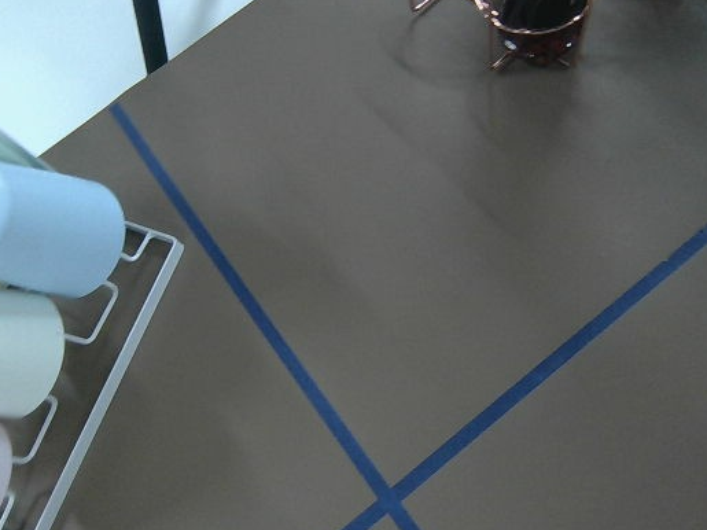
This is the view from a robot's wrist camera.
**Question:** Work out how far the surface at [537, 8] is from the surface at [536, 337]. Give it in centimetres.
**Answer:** About 21.9 centimetres.

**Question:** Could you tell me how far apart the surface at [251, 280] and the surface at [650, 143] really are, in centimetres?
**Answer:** I get 29.8 centimetres.

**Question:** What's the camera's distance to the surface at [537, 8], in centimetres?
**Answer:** 42.3 centimetres from the camera.

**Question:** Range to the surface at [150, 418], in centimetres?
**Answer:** Looks like 44.6 centimetres.

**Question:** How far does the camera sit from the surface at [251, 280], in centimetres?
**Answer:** Estimated at 46.6 centimetres.

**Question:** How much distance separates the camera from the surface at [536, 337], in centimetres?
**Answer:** Around 41.1 centimetres.

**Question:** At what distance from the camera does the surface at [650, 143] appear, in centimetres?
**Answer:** The camera is 44.0 centimetres from the surface at [650, 143].

